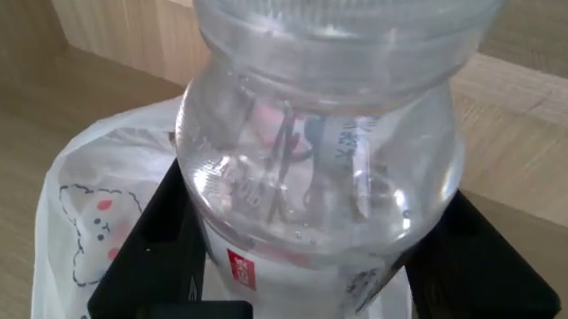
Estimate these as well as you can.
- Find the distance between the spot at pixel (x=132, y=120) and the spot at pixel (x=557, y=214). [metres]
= 0.480
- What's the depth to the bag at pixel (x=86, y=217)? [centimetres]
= 28.8
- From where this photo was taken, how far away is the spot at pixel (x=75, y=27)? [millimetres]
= 476
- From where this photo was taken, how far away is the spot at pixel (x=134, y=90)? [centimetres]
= 45.3
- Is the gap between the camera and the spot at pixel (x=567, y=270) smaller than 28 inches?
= yes
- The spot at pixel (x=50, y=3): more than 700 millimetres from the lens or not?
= no
